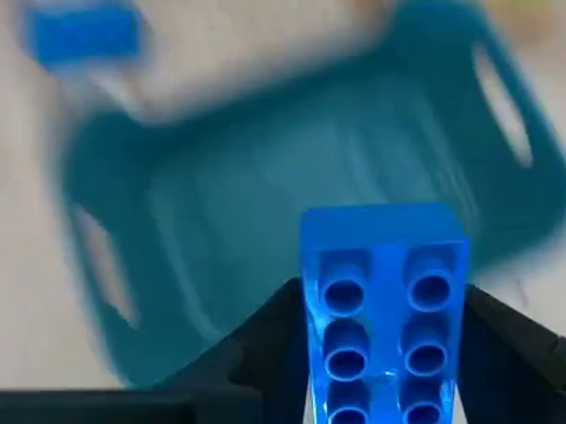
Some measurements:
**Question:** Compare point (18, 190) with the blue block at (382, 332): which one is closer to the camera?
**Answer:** The blue block at (382, 332)

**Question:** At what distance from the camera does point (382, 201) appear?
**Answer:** ~0.255 m

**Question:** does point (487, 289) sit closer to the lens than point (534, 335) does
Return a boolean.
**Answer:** False

